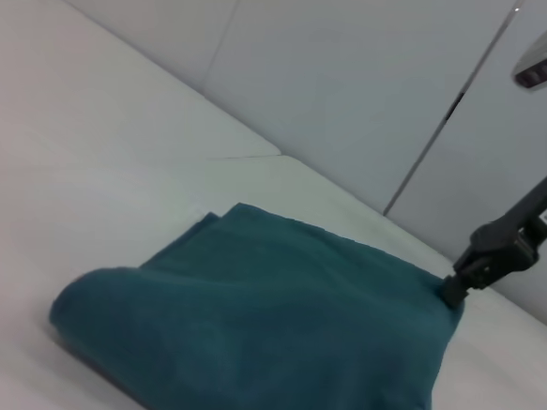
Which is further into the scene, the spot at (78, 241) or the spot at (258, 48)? the spot at (258, 48)
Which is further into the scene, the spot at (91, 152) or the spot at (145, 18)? the spot at (145, 18)
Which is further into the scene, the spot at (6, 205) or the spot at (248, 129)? the spot at (248, 129)
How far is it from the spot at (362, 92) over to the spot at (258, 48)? approximately 18.7 centimetres
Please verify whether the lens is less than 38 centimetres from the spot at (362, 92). no
